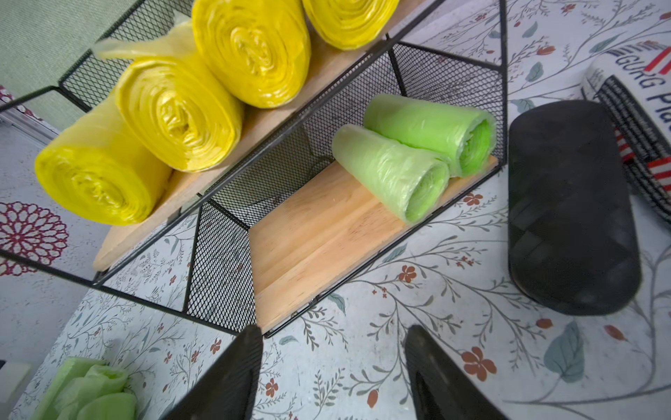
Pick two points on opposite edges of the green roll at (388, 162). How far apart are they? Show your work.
Real size ≈ 13.5 cm
Endpoints: (341, 127), (437, 199)
Apparent size = √((437 − 341)² + (199 − 127)²) = 120 px
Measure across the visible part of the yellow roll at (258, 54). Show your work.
Real size ≈ 4.8 cm
Endpoints: (201, 54), (310, 54)
Apparent size = 310 − 201 = 109 px
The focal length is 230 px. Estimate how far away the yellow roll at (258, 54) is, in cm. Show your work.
Distance = focal length × real size / apparent size = 230 × 4.8 / 109 = 10.1 cm
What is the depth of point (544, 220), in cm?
15.3
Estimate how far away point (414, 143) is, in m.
0.23
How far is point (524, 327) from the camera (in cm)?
16.0
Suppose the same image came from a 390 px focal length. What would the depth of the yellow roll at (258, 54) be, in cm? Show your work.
Distance = focal length × real size / apparent size = 390 × 4.8 / 109 = 17.2 cm
